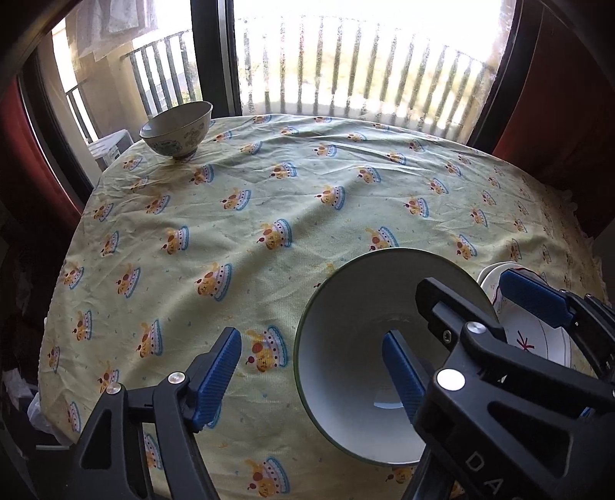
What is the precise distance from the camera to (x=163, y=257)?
224 mm

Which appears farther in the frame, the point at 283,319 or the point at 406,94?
the point at 406,94

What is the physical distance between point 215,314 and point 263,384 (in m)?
0.075

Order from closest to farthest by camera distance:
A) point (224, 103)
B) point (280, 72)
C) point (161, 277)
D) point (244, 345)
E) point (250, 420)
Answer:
point (250, 420), point (244, 345), point (161, 277), point (224, 103), point (280, 72)

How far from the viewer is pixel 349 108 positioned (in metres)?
1.694

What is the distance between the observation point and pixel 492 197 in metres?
0.318

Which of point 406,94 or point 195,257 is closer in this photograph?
point 195,257

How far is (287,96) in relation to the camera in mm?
1620

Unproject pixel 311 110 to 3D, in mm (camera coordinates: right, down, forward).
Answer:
(11, -1375, 1733)

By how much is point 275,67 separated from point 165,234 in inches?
76.31

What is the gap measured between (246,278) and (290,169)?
169mm

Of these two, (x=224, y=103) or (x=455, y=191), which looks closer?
(x=455, y=191)

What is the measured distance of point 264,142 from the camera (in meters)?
0.328

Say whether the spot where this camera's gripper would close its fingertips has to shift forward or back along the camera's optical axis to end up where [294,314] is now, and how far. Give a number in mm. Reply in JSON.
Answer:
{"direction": "forward", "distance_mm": 72}

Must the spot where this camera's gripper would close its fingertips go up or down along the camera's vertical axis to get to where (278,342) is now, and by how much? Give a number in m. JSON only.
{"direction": "down", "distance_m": 0.027}

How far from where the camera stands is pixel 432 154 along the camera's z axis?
35.6 centimetres

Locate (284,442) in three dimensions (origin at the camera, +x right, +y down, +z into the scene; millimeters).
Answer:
(-20, 138, 150)

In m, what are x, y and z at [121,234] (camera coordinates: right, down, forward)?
(-0.250, -0.046, 0.238)

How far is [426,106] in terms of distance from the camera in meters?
1.557

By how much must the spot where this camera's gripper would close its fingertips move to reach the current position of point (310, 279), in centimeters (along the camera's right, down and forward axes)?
(0.1, -2.5, 9.1)

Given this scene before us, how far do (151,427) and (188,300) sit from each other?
0.131 m

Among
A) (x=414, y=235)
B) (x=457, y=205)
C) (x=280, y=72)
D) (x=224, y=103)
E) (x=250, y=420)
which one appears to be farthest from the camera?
(x=280, y=72)

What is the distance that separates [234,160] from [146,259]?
0.603 feet

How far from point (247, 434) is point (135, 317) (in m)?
0.157

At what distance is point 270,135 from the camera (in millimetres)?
349

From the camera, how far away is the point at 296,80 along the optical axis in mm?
1483

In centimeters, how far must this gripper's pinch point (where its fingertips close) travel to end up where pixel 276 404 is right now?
8.6
